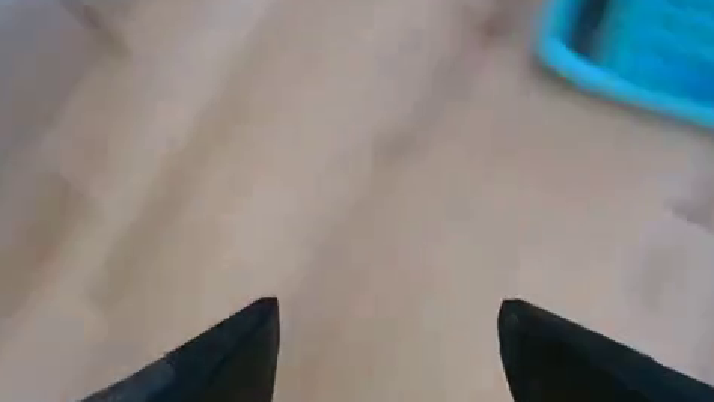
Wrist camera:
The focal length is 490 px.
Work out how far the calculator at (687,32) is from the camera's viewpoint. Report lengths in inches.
12.5 inches
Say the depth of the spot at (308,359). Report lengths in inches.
11.0 inches
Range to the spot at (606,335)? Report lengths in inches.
11.4 inches
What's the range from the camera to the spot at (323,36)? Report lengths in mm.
333 millimetres
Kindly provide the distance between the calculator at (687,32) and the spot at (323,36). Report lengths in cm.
22.7 centimetres
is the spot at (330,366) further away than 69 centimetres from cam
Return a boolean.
False
